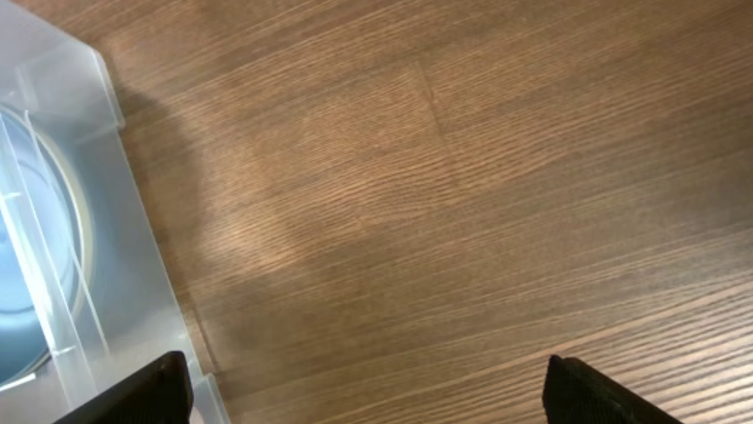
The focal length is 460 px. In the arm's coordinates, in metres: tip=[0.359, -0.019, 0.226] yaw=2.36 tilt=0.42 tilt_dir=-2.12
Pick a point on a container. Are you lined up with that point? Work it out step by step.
Container: pixel (56, 313)
Spot straight below the gripper: (415, 248)
Error right in the picture ~ -0.174 m
Error up in the picture ~ -0.022 m
Picture right, in the arm's axes = (cos(yaw), sin(yaw)) = (cos(2.36), sin(2.36)) = (-0.710, 0.704)
Picture up, in the arm's axes = (-sin(yaw), cos(yaw)) = (-0.704, -0.710)
Move = error right * picture right + error up * picture up = -0.174 * (-0.710, 0.704) + (-0.022) * (-0.704, -0.710) = (0.139, -0.107) m
Goal = tip + move = (0.359, -0.019) + (0.139, -0.107) = (0.498, -0.126) m
Length of the move = sqrt(0.139**2 + (-0.107)**2) = 0.175 m
Lined up (within 0.02 m)? 0.175 >= 0.02, so no
